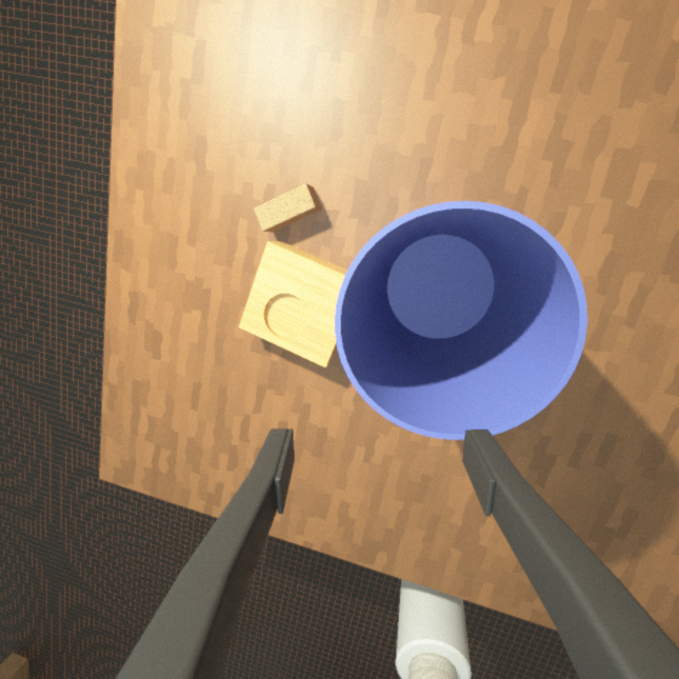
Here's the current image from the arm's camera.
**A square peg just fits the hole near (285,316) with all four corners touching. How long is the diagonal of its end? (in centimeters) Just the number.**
4.7

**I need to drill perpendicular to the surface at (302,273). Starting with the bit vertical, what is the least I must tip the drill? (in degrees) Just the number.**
0

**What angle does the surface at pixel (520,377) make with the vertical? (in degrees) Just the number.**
1

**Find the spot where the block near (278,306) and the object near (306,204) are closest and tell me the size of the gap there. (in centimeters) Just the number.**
1.2

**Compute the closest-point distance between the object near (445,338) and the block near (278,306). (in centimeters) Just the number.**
1.5

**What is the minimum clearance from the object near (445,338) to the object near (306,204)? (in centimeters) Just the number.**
8.5

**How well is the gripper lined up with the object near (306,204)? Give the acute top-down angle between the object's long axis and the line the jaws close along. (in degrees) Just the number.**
21

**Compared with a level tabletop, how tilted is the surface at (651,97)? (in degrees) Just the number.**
0

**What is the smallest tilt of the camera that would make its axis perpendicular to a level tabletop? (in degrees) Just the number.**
18

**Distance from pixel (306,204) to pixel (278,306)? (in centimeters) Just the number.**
10.2

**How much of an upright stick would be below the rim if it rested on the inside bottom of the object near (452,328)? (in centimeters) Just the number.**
19.7

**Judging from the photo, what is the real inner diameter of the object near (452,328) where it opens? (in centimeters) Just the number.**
12.1

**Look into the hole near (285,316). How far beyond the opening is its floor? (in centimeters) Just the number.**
0.6

